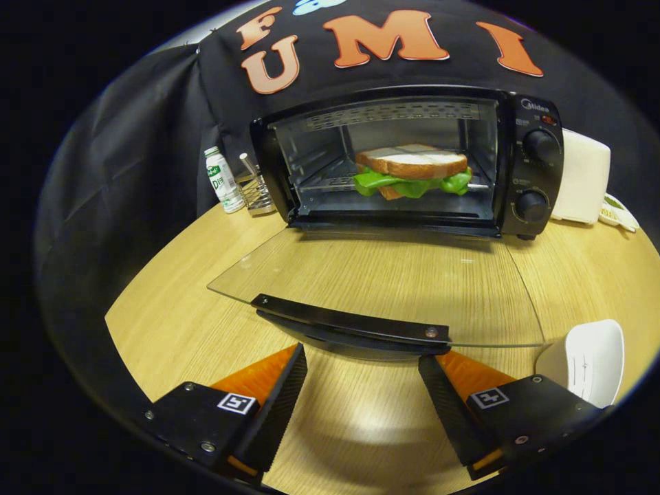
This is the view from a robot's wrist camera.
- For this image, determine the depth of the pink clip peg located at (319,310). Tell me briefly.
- I can't answer that: there isn't a pink clip peg in the photo.
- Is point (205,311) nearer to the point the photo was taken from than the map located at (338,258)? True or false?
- I don't see the map anywhere in the frame.
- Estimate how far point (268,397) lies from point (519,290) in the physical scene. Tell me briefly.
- In the real scene, point (519,290) and point (268,397) are separated by 8.6 inches, point to point.
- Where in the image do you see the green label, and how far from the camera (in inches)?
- (221,181), 17.6 inches
